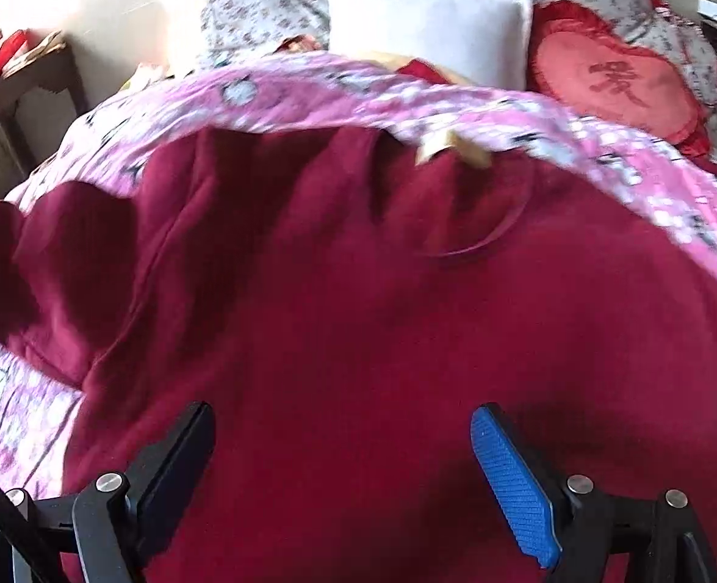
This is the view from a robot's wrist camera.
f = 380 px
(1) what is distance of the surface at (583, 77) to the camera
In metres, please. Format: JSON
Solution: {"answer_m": 0.525}
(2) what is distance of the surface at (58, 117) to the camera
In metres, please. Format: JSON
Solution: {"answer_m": 1.287}
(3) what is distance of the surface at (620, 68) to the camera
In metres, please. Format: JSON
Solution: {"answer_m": 0.493}
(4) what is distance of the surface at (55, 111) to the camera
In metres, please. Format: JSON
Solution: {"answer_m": 1.246}
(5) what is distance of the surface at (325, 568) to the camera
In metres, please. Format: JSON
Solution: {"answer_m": 0.108}
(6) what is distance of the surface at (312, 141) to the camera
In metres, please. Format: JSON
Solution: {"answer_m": 0.225}
